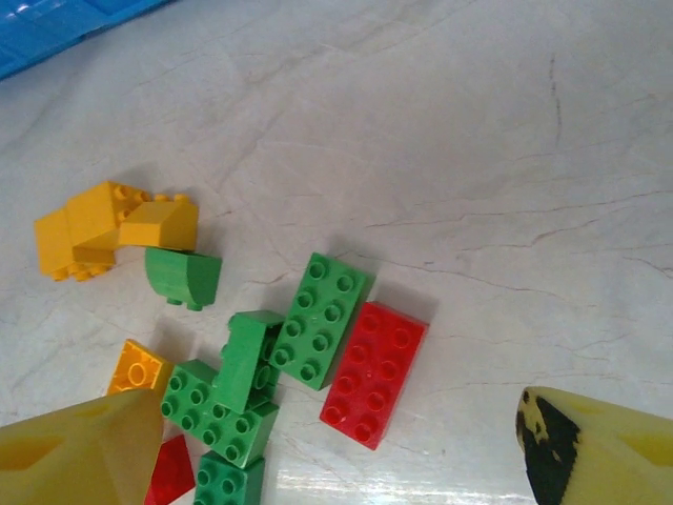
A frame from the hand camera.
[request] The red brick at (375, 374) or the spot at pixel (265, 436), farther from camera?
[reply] the spot at pixel (265, 436)
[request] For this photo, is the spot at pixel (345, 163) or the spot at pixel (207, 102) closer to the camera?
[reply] the spot at pixel (345, 163)
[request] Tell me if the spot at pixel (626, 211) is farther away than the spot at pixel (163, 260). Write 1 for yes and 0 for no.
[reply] 0
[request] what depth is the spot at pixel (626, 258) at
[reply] 17.9 cm
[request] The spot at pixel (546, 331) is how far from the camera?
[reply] 18.8 cm
